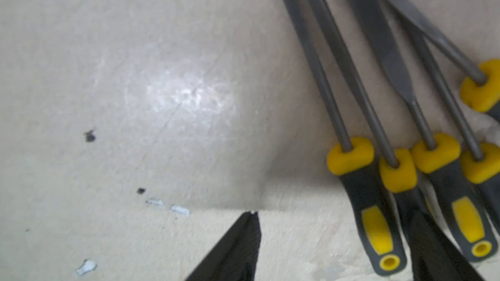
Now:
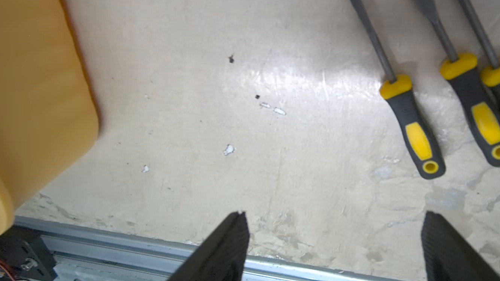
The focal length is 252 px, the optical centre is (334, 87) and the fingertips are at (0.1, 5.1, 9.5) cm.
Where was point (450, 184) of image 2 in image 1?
[409, 275]
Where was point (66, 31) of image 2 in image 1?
out of view
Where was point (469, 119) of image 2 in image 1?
[447, 213]
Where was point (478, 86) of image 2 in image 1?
[460, 179]
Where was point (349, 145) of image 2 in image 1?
[287, 245]
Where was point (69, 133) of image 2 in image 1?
out of view
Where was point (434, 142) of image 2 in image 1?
[396, 232]
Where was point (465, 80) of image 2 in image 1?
[445, 173]
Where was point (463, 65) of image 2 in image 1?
[443, 156]
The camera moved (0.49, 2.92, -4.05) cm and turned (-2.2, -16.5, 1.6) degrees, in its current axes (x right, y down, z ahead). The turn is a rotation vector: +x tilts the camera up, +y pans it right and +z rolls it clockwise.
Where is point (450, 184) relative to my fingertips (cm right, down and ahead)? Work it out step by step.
In image 1: (409, 275)
Lens distortion: small
With the camera's turn undone = (409, 275) rotated by (2.2, 16.5, -1.6) degrees = (500, 282)
Parallax in y = 282 - 184 = 98 px
Pixels from centre = 282 - 87 = 195 px
Depth = (focal length · move down - pixels from centre · move ahead) / parallax = (252 · 2.92 - 195 · (-4.05)) / 98 = (735.84 - (-789.75)) / 98 = 1525.59 / 98 = 15.6 cm
Right of the camera ≈ 7.2 cm
Down from the camera ≈ 5.6 cm
Offset = (right, down, depth) - fingertips = (7.2, 5.6, 15.6) - (0.1, 5.1, 9.5) = (7.1, 0.5, 6.1) cm
Between the fingers? no
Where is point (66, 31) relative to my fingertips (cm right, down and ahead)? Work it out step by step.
In image 1: out of view, so can't triangulate
Depth ≈ 15.4 cm
Right of the camera ≈ -16.4 cm
Down from the camera ≈ -3.2 cm
Offset = (right, down, depth) - fingertips = (-16.4, -3.2, 15.4) - (0.1, 5.1, 9.5) = (-16.5, -8.3, 5.9) cm
Between the fingers? no
